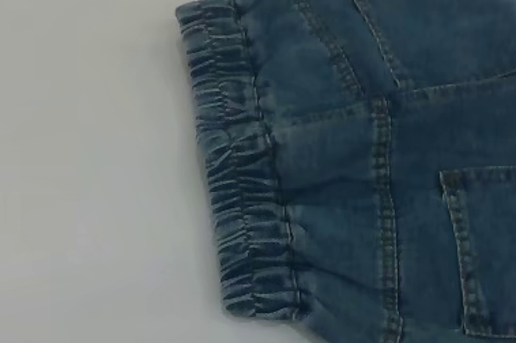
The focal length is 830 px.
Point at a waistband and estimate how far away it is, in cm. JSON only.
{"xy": [249, 217], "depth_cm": 49.7}
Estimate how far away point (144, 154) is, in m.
0.526
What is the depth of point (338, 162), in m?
0.520
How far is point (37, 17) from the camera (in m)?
0.581
